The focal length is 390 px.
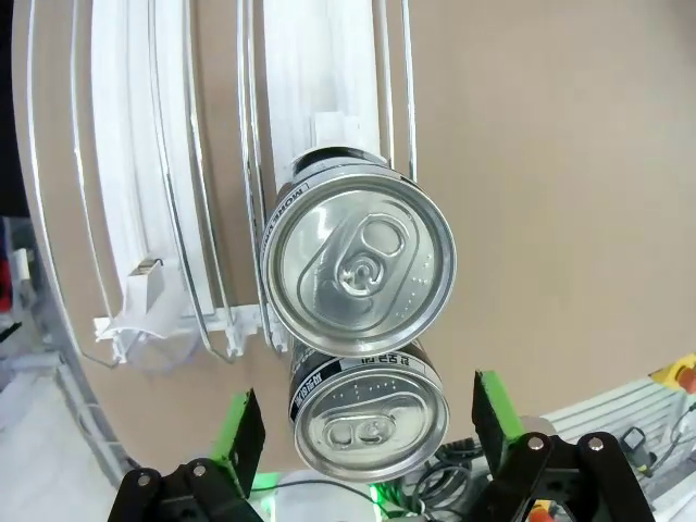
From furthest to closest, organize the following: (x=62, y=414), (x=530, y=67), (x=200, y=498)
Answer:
(x=62, y=414), (x=530, y=67), (x=200, y=498)

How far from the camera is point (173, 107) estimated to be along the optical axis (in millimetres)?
205

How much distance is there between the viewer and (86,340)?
255 mm

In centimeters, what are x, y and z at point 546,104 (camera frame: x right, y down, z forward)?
(13.5, -12.5, 23.8)

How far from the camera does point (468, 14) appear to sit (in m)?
0.210

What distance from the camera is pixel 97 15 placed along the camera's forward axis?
172 mm

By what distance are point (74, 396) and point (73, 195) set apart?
1.480 metres

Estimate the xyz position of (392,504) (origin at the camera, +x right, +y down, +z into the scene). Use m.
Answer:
(0.051, 0.317, 0.497)

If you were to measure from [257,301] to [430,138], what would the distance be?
0.516 ft

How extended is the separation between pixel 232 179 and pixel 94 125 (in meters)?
0.105

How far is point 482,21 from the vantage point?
0.213m

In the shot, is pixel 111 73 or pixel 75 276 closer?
pixel 111 73

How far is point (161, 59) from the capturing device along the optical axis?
193mm

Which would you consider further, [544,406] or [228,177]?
[544,406]

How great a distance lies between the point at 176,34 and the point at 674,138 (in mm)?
407

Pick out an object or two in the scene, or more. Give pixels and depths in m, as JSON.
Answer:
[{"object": "dispenser", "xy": [175, 163], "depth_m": 0.218}, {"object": "larger can", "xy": [358, 266], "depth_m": 0.109}]

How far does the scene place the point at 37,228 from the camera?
21.9 centimetres

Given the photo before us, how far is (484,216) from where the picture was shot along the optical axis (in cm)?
26.3
